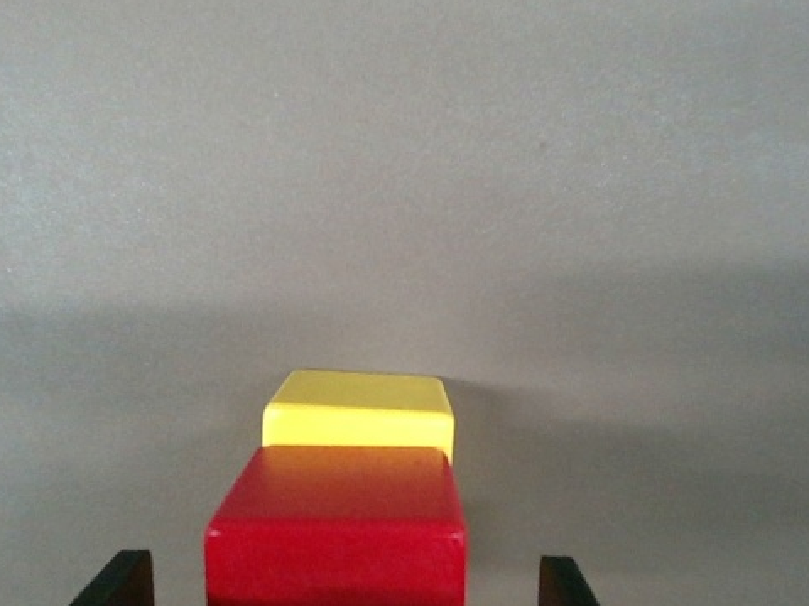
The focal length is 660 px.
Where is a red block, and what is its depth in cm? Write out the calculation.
Location: (336, 544)
Edges: (208, 596), (463, 596)
Size in pixels = 463 - 208 = 255 px
True size: about 5.0 cm
Depth = focal length * true size / size in pixels = 660 * 5.0 / 255 = 12.9 cm
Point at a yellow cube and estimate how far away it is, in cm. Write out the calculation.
Location: (321, 407)
Edges: (267, 405), (453, 419)
Size in pixels = sqrt((453 - 267)^2 + (419 - 405)^2) = 187 px
True size: about 4.9 cm
Depth = focal length * true size / size in pixels = 660 * 4.9 / 187 = 17.3 cm
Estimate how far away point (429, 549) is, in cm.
12.8
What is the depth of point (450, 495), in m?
0.143
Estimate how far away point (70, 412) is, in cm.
22.5
